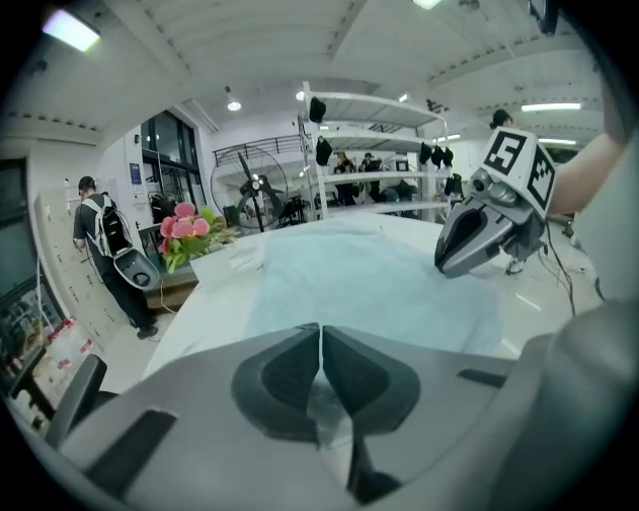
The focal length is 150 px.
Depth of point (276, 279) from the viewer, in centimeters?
The depth is 25.4 centimeters.
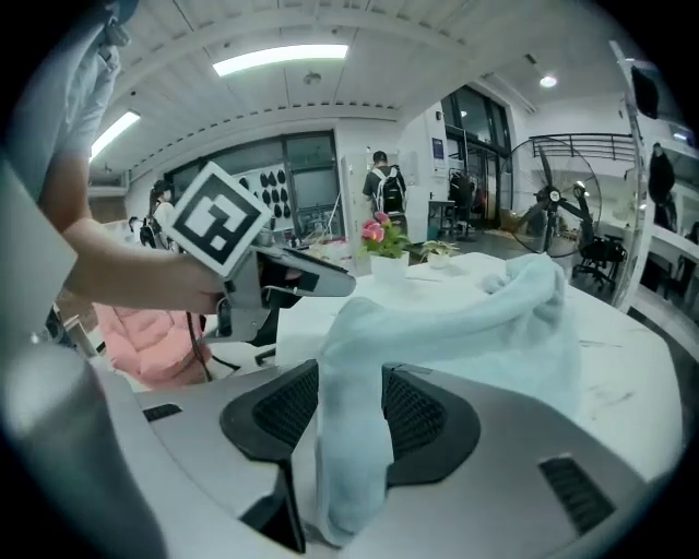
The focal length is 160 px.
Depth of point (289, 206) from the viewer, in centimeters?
The depth is 284.6 centimeters.
